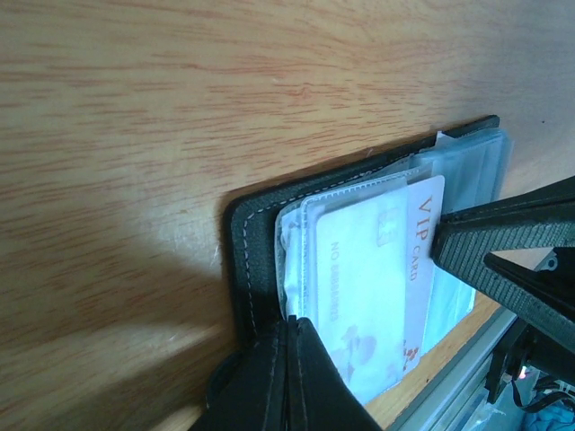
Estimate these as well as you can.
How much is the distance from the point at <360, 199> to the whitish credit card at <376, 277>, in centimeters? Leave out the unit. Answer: 3.0
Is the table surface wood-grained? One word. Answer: Yes
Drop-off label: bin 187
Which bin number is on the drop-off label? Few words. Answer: Bin 187
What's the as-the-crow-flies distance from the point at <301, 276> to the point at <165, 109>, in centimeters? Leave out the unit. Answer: 5.2
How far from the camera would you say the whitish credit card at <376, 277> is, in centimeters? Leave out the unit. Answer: 11.5
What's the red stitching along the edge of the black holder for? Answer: The stitching is whitish, not red.
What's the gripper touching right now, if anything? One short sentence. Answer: The dark gripper jaw on the right is touching the edge of a white card.
